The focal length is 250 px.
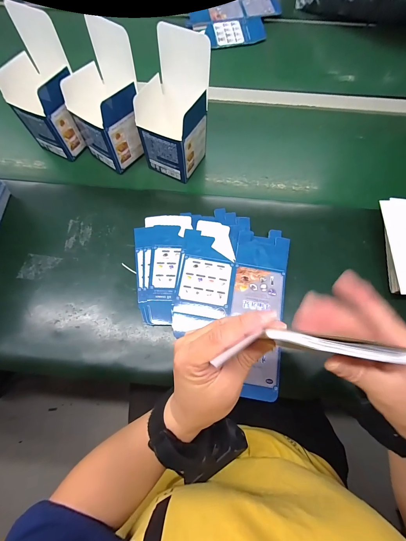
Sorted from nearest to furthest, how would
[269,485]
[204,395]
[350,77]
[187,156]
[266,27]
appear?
[204,395] < [269,485] < [187,156] < [266,27] < [350,77]

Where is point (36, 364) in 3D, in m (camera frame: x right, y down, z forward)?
(-0.238, 0.135, 0.352)

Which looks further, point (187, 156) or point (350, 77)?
point (350, 77)

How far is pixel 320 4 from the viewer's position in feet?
1.909

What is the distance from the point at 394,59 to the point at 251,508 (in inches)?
37.99

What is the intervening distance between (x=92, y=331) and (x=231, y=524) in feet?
0.908

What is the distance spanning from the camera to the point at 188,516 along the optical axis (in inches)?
7.55

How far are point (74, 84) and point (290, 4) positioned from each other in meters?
0.608

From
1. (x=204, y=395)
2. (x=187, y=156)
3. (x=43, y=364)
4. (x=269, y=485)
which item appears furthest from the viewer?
(x=187, y=156)

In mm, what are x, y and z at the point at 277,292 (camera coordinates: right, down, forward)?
(113, 33, 372)

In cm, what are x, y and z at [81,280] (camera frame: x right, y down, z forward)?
(-19.2, 1.6, 39.2)

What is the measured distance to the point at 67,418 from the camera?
96.7 centimetres

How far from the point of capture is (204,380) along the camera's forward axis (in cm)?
19.2

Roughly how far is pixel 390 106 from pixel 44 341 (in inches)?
29.93

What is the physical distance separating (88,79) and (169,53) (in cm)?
14.0

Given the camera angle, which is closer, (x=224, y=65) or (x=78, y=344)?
(x=78, y=344)

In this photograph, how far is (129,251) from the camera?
0.405 m

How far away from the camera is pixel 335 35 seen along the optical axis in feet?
2.012

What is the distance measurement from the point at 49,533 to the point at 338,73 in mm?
1024

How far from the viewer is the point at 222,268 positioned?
381mm

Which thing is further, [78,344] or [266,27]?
[266,27]

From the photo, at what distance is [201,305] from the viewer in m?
0.365

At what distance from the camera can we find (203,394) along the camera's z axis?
7.63 inches
